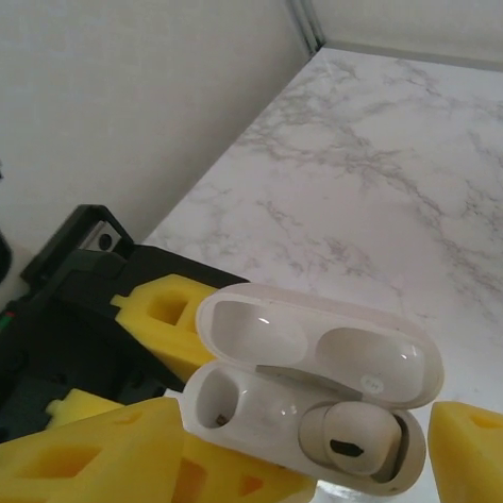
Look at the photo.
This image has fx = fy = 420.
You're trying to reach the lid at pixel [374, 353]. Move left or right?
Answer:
Right
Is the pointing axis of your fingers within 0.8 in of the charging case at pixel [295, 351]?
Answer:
Yes
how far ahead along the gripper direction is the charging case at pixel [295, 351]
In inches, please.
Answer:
0.5 in
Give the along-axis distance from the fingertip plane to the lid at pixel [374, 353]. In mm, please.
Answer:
9 mm
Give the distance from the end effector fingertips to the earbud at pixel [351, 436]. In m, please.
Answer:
0.011 m
